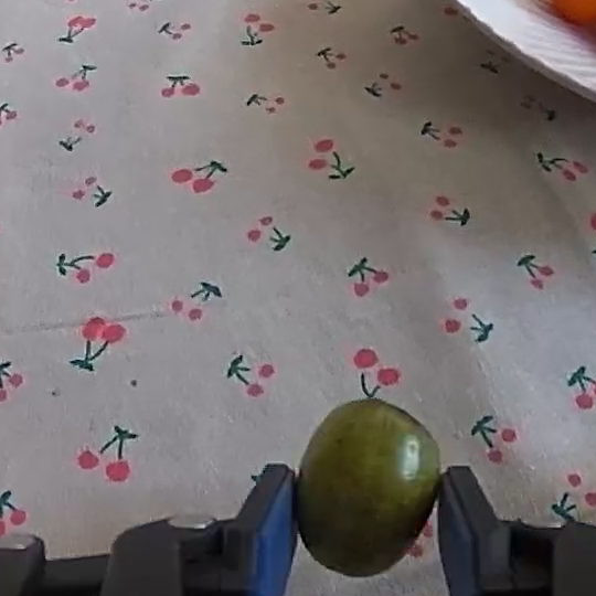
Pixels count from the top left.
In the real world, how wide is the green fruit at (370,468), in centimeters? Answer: Somewhere near 2.5 centimeters.
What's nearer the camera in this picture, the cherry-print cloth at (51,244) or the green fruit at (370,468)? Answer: The green fruit is the nearer one.
